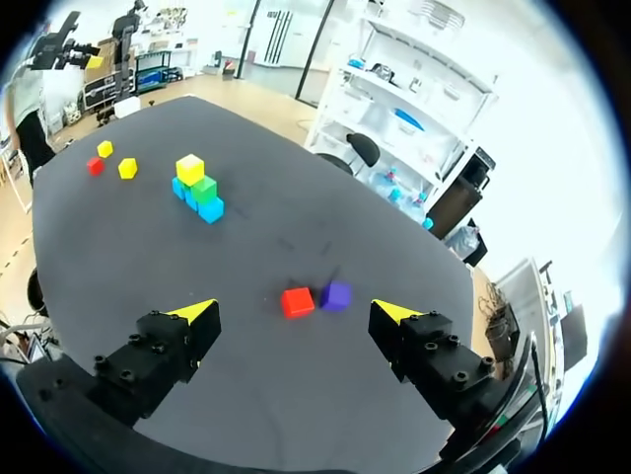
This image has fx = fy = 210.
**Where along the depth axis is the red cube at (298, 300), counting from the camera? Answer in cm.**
Its depth is about 24.2 centimetres.

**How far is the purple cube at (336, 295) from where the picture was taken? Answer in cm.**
I'd estimate 26.2 centimetres.

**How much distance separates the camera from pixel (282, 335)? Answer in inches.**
Approximately 9.4 inches.

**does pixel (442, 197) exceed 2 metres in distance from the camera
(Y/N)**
N

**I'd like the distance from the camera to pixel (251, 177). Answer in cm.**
Its depth is about 40.3 centimetres.

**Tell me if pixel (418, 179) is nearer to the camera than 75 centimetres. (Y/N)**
N

